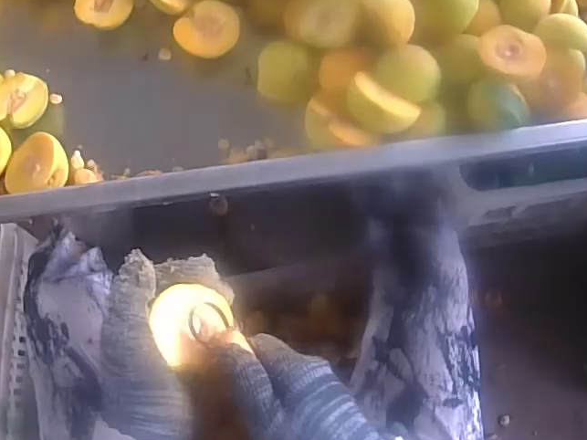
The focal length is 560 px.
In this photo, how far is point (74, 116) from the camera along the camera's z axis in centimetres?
53.3

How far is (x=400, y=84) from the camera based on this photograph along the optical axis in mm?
476

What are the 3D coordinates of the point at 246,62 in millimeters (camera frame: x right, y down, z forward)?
(-47, -160, 553)

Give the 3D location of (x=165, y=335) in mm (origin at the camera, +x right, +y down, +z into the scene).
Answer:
(-80, 74, 344)

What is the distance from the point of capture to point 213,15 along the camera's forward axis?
52.8 cm

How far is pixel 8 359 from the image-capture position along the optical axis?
602 millimetres

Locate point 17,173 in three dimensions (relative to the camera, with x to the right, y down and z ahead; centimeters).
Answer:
(-24.7, -4.0, 46.2)

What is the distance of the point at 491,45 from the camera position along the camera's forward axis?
18.46 inches

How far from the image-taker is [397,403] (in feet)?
1.555

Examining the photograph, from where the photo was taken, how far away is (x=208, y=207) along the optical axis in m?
0.908

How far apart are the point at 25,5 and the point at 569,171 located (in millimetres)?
733

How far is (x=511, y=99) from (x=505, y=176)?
0.207m

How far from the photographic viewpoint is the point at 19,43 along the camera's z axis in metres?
0.567

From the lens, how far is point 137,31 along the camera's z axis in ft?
1.821
